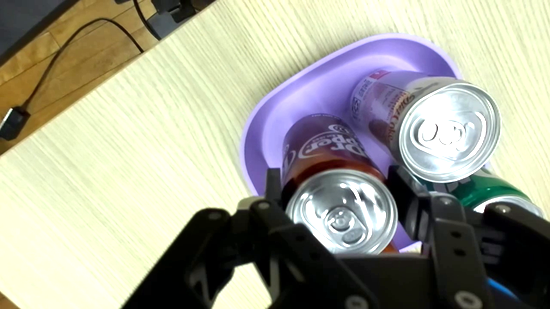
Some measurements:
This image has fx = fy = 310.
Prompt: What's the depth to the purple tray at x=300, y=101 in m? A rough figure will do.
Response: 0.27

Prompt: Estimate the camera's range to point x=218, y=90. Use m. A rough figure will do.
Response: 0.26

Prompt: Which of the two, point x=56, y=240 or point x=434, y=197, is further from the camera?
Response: point x=56, y=240

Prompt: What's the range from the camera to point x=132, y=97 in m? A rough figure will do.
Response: 0.27

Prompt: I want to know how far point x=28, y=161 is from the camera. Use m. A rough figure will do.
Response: 0.28

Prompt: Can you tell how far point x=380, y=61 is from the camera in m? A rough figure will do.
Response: 0.25

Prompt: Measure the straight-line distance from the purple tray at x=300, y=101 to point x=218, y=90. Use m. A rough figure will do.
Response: 0.07

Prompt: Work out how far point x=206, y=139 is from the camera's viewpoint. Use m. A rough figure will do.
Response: 0.28

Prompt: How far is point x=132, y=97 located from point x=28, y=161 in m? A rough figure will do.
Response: 0.12

